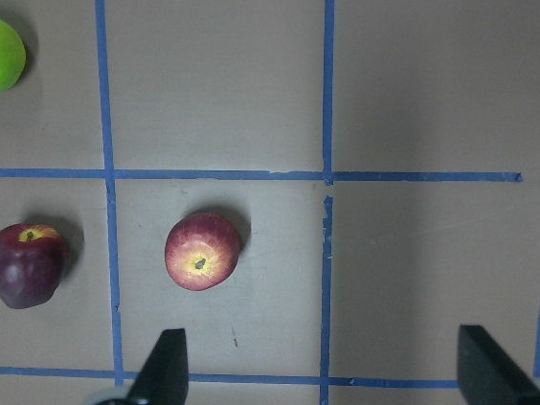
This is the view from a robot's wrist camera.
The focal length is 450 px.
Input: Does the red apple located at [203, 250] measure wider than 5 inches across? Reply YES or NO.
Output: NO.
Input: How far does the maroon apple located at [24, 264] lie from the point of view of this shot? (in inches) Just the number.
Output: 16.7
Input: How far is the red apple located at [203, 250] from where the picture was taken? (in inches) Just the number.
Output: 16.6
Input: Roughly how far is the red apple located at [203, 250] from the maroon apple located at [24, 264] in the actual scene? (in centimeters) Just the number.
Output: 17.2
